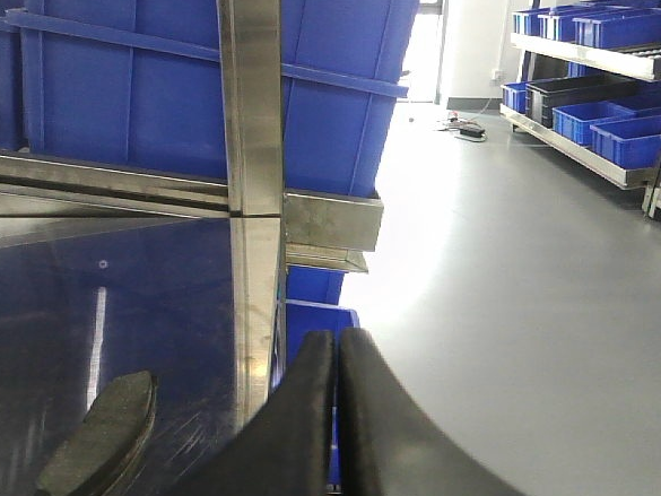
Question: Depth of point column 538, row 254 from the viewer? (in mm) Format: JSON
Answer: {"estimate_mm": 2697}

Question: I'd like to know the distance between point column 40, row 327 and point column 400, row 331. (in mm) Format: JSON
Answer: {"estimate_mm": 1775}

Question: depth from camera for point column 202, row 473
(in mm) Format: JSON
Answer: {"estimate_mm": 69}

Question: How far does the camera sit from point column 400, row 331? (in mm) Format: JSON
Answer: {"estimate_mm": 2122}

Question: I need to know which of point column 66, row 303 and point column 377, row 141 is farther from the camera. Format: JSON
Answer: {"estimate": "point column 377, row 141"}

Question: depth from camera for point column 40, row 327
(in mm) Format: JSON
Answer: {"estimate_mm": 435}

